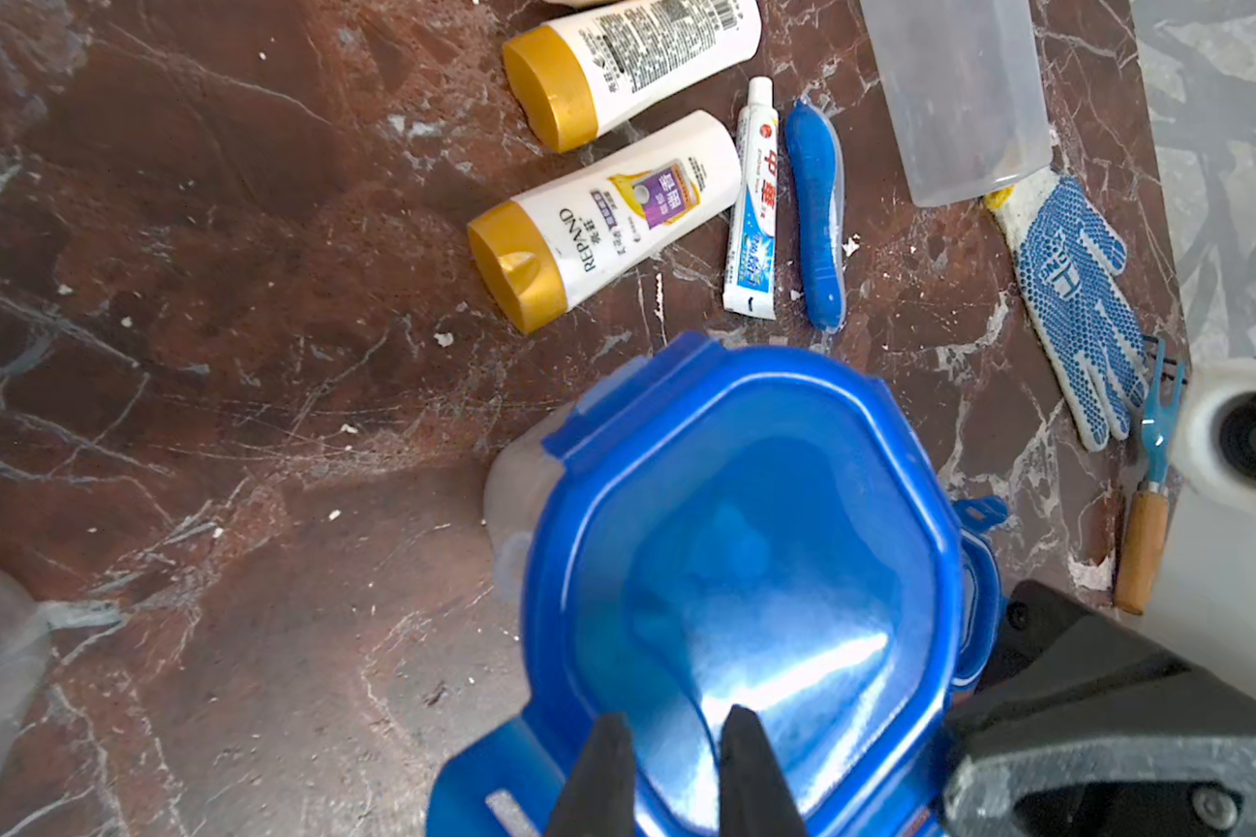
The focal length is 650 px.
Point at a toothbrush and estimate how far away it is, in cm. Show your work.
Location: (811, 138)
Opposite edges: (808, 101), (835, 330)
Size in pixels = √((835 − 808)² + (330 − 101)²) = 231 px
Actual size ≈ 10.8 cm
Depth = focal length × actual size ÷ size in pixels = 650 × 10.8 ÷ 231 = 30.4 cm
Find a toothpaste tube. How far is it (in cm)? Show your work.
Location: (753, 214)
Opposite edges: (749, 314), (754, 77)
Size in pixels = √((754 − 749)² + (314 − 77)²) = 237 px
Actual size ≈ 10.7 cm
Depth = focal length × actual size ÷ size in pixels = 650 × 10.7 ÷ 237 = 29.3 cm
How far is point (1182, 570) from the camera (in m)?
0.175
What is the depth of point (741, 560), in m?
0.110
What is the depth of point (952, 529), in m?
0.124
